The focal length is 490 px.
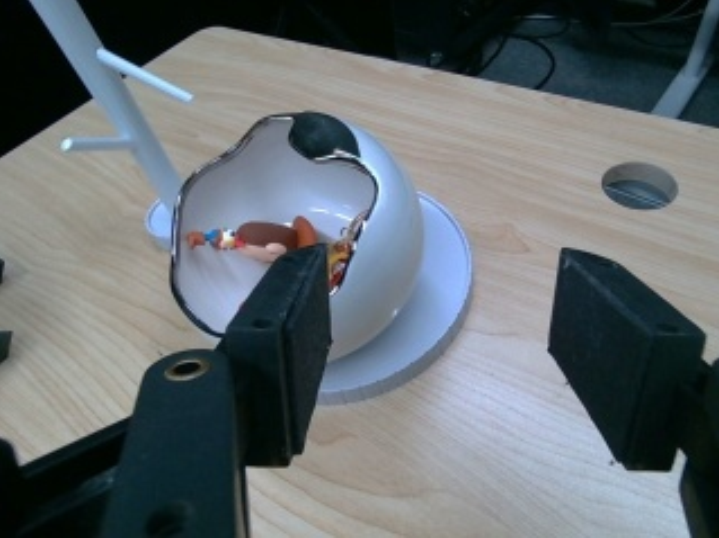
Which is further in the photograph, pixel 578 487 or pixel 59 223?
pixel 59 223

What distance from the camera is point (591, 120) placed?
1.242 ft

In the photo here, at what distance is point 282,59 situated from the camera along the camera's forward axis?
536 mm

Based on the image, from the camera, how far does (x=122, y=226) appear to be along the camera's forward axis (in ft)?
1.346

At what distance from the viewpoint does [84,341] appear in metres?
0.342

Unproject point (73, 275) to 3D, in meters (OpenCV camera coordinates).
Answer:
(-0.213, 0.005, 0.386)

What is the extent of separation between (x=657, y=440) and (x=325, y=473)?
20.3 centimetres

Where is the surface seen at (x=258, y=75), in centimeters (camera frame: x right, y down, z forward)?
(-10.5, -20.4, 52.5)

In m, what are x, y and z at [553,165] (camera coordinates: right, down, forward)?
(0.145, -0.078, 0.355)

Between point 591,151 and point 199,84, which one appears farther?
point 199,84

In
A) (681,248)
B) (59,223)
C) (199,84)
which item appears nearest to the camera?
(681,248)

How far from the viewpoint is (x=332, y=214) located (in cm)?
30.4

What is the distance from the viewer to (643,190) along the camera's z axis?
343mm

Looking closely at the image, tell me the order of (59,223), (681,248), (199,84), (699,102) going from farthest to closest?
(699,102) → (199,84) → (59,223) → (681,248)

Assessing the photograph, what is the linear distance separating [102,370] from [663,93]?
1.571 m

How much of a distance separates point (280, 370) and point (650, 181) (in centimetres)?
35.8

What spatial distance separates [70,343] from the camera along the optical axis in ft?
1.126

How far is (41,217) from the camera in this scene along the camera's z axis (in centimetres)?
44.1

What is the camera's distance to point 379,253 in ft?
0.689

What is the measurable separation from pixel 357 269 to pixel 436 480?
114 mm

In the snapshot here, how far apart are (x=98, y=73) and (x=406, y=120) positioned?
23.2cm

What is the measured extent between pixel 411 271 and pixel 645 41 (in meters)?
1.742

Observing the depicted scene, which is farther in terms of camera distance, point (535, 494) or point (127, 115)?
point (127, 115)
